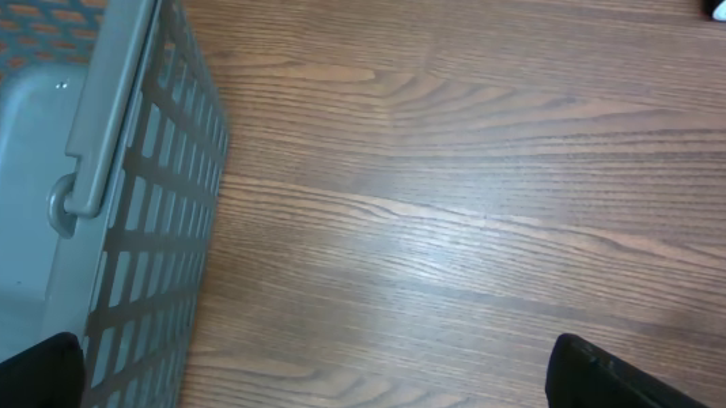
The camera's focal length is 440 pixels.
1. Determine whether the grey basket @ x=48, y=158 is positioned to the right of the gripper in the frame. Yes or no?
No.
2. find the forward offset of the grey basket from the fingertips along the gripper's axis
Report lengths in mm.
Around 342 mm.
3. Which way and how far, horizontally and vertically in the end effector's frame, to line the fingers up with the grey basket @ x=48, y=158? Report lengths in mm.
Left by 260 mm, then down by 81 mm.
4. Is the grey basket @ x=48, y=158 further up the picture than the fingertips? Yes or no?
Yes.
